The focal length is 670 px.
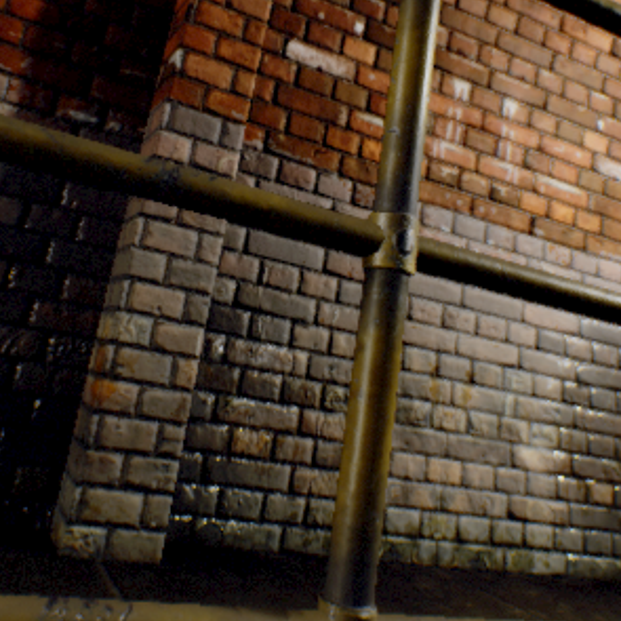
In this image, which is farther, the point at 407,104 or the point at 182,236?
the point at 182,236

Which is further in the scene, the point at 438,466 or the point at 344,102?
the point at 438,466

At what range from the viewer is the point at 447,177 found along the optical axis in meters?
2.71

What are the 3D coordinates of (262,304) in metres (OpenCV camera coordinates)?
(-0.17, -0.04, 2.34)

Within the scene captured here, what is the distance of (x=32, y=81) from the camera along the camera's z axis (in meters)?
1.96

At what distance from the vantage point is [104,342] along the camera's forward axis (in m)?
1.95

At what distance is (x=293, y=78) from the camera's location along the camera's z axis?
2378 mm

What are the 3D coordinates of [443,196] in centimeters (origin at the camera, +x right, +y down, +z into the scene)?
(52, -47, 270)

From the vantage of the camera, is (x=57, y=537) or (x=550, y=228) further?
(x=550, y=228)

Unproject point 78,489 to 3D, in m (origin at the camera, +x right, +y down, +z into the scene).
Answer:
(-0.62, 0.45, 1.85)

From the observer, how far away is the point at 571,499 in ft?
9.73

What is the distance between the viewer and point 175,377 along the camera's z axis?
1.98m

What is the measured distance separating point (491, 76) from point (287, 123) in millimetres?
996

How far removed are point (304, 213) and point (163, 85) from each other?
1.43 meters

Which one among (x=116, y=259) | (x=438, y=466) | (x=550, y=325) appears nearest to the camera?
(x=116, y=259)

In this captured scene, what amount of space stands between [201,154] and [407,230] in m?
1.27

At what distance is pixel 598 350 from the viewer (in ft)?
10.1

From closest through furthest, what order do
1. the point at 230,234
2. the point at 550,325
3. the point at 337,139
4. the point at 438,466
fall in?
the point at 230,234
the point at 337,139
the point at 438,466
the point at 550,325

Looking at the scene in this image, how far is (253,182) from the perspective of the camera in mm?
2321

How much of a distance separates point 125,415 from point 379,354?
1.22 metres

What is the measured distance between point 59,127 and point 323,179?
950 millimetres

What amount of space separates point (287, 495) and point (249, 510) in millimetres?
139

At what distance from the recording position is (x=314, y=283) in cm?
243
